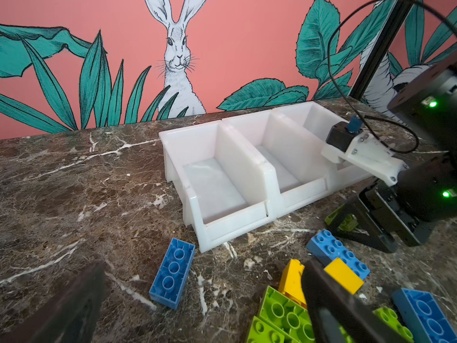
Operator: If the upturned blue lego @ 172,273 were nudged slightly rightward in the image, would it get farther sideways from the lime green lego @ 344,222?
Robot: no
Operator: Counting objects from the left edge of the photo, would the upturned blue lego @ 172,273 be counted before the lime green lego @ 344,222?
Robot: yes
